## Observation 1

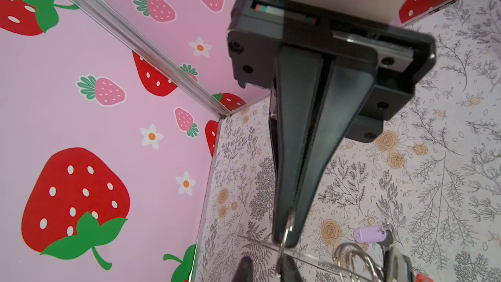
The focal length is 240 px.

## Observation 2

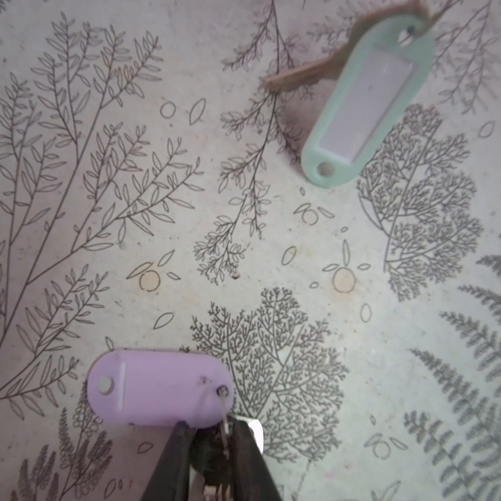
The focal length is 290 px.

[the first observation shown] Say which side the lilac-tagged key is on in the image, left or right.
right

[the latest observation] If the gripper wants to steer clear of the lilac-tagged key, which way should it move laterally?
right

